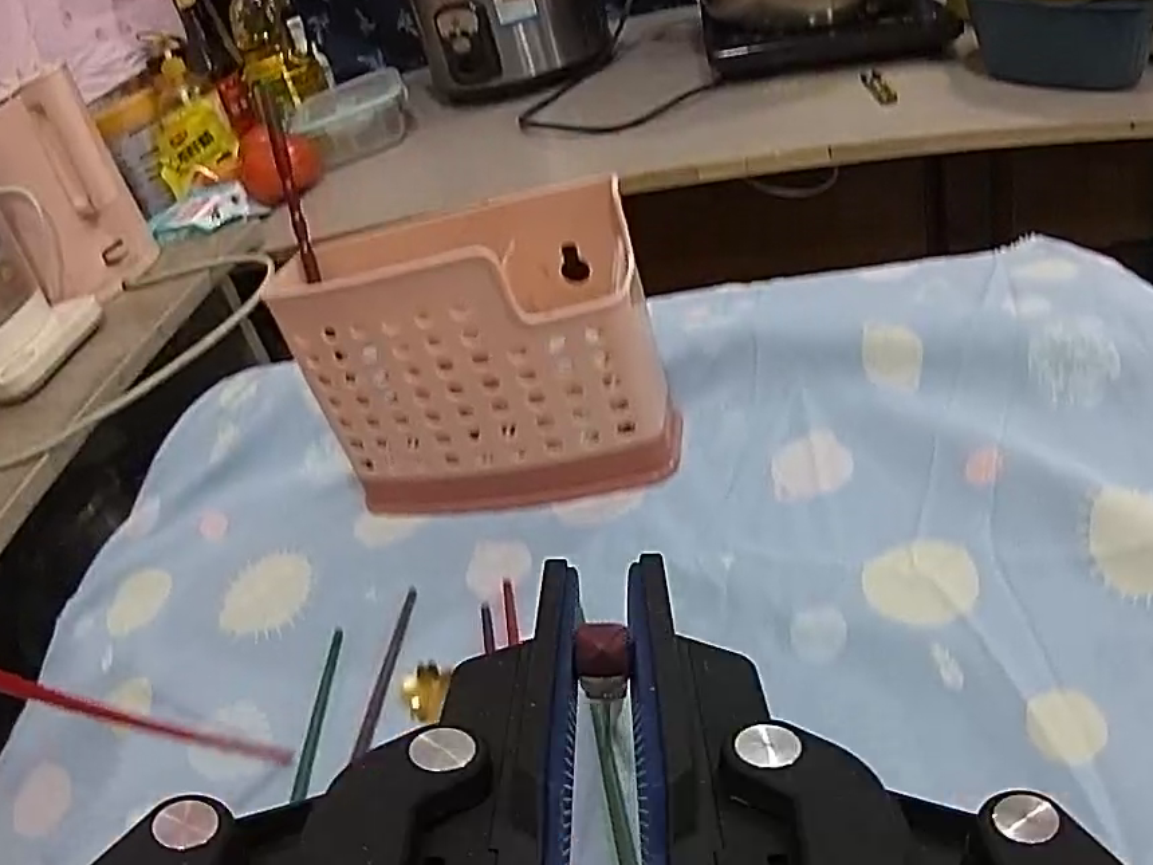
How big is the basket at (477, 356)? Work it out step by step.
Physical size ≈ 15.9 cm
Edge pixels: (437, 216), (508, 507)
Apparent size = sqrt((508 - 437)^2 + (507 - 216)^2) = 300 px
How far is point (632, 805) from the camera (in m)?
0.286
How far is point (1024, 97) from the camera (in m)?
0.675
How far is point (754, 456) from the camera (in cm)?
42.3
